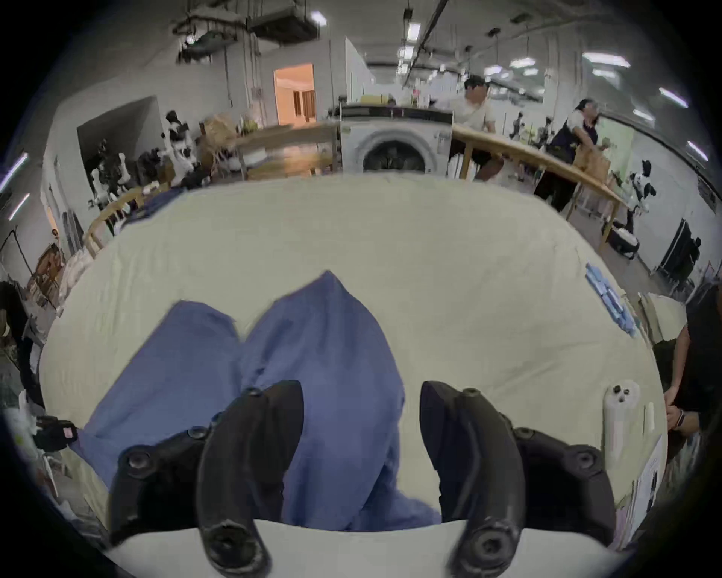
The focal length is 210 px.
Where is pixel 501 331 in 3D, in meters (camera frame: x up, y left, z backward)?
(-0.055, -0.185, -0.239)

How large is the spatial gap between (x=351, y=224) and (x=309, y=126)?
102.9 centimetres

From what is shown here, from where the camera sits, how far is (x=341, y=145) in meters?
0.98

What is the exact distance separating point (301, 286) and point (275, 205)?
13.51 inches

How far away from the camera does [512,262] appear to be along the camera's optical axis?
339mm

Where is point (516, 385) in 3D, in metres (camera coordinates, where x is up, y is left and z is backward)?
(-0.111, -0.178, -0.187)

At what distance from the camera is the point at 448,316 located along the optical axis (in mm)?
260

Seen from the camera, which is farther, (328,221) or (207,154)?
(207,154)

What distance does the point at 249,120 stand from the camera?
1174mm

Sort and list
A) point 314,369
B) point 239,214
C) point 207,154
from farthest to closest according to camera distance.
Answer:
point 207,154 → point 239,214 → point 314,369

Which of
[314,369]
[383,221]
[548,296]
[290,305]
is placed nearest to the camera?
[314,369]

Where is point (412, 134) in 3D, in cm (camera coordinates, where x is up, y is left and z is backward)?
(78.8, -26.1, -88.8)

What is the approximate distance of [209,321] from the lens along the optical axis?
0.24 metres

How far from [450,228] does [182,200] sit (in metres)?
1.07

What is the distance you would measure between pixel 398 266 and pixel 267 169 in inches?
60.41

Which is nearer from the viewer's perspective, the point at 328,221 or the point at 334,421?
the point at 334,421

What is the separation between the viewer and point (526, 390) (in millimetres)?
180

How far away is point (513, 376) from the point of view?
195 millimetres

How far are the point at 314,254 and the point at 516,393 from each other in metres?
0.35

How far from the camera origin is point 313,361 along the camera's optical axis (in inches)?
7.53

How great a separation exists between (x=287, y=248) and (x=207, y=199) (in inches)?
23.34

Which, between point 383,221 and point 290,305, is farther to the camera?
point 383,221

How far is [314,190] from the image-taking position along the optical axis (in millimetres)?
582
